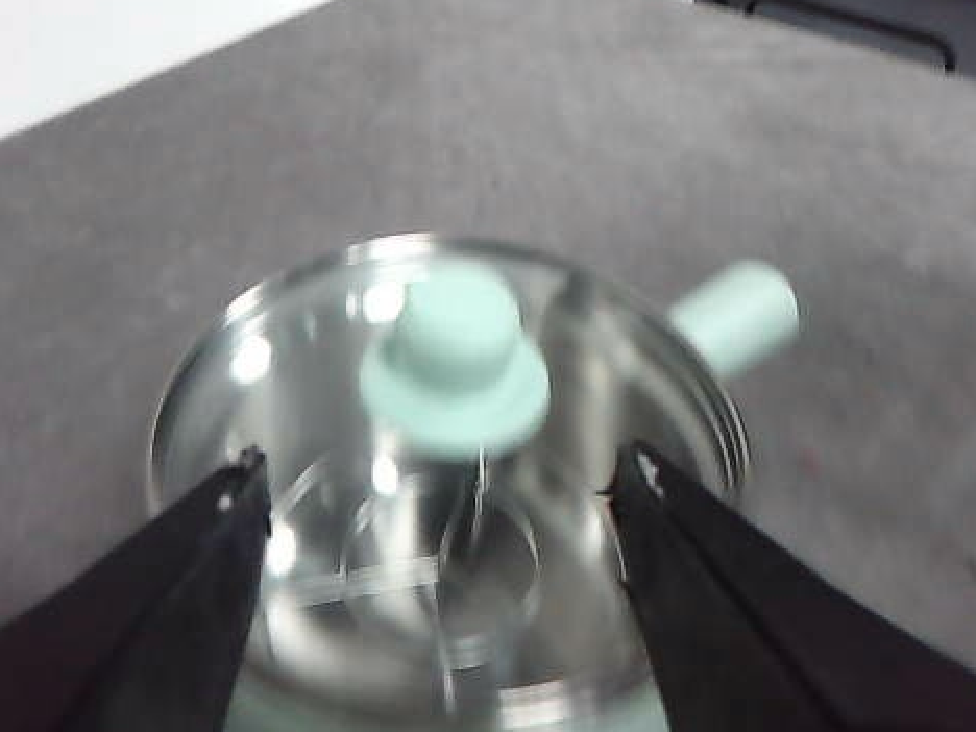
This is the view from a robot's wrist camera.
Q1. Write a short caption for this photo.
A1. Gripper over a glass-lidded pot

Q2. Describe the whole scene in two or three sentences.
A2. Two dark gripper fingers reach in from the bottom corners over a round, clear lid with a mint green knob. The lid sits on a mint green pot whose handle sticks out to the right, and bright reflections show on the lid. The surface around it is mottled grey, with a white area at the top left and a dark object at the top right.

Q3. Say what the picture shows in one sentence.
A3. The picture shows a mint green pot with a clear lid on a grey surface, seen between two dark gripper fingers.

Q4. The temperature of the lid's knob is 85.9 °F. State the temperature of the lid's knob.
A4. The lid's knob is at 85.9 °F.

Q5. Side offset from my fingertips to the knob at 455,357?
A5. 0.3 centimeters right

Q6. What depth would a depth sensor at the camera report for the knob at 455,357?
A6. roughly 23.6 centimeters

